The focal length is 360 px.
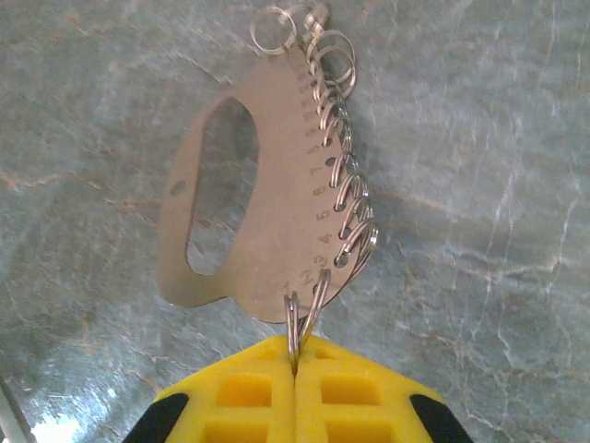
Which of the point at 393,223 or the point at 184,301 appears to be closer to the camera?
the point at 393,223

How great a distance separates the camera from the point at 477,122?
0.143 m

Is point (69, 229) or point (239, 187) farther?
point (69, 229)

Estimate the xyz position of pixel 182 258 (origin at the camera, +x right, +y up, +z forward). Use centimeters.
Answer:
(-6.2, -2.2, 19.4)

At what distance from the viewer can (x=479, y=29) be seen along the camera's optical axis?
14.6 cm

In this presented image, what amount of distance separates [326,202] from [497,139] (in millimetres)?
79

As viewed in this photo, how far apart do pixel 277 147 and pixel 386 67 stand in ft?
0.223

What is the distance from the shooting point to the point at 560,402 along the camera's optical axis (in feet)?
0.400

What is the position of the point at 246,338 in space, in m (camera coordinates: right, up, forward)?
(-0.026, -0.061, 0.183)

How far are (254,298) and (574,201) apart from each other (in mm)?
116

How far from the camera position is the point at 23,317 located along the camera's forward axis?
0.921 ft

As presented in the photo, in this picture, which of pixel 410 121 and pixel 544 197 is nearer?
pixel 544 197

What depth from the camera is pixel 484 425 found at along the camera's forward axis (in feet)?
0.431

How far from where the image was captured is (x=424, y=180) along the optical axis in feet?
0.493

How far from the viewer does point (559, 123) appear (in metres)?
0.130

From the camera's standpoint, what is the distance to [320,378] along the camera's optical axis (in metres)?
0.069

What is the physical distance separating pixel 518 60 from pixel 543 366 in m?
0.114

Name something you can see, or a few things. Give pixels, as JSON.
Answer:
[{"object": "keyring", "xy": [280, 218]}]
